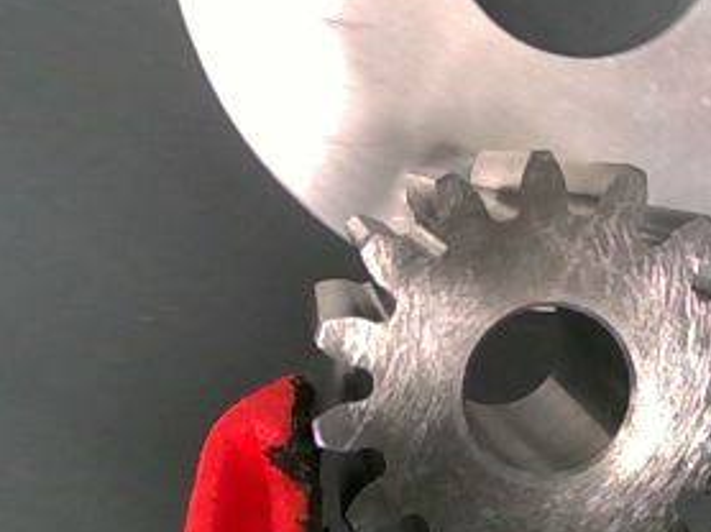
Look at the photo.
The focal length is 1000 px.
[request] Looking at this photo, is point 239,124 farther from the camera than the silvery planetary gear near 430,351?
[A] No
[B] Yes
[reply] B
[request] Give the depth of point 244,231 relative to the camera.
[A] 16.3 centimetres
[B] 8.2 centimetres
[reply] A
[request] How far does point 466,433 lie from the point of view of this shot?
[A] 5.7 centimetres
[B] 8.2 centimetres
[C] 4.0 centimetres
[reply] B
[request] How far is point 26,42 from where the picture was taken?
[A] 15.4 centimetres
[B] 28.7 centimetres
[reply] A
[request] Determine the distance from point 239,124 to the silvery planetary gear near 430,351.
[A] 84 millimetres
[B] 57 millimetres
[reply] A
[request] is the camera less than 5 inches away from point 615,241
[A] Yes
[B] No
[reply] A
